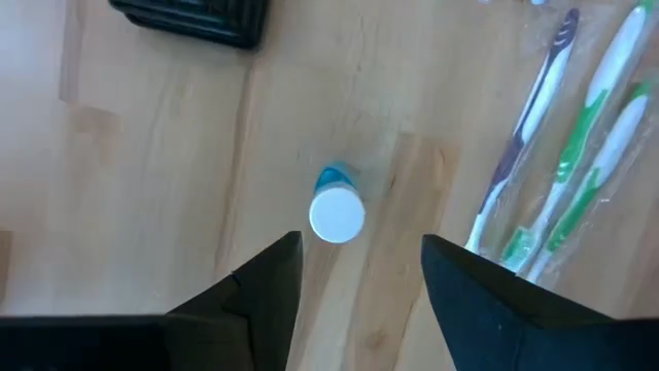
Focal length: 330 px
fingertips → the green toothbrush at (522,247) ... 170 mm
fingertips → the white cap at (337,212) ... 27 mm
